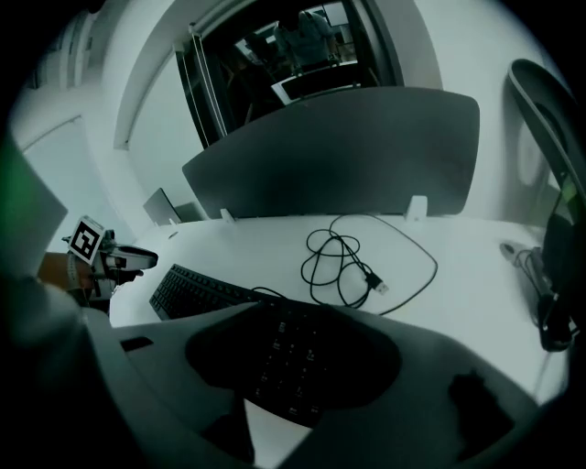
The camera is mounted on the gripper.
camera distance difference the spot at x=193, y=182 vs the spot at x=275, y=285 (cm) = 20.1
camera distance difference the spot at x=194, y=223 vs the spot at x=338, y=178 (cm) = 36.3
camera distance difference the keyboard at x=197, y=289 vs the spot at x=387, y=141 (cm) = 3.3
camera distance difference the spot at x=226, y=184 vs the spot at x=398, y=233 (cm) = 13.8
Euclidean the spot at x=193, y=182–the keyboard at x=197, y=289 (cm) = 40.7
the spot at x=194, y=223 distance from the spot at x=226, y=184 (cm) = 41.4
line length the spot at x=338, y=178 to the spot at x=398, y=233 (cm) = 16.7
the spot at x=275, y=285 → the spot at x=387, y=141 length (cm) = 31.5
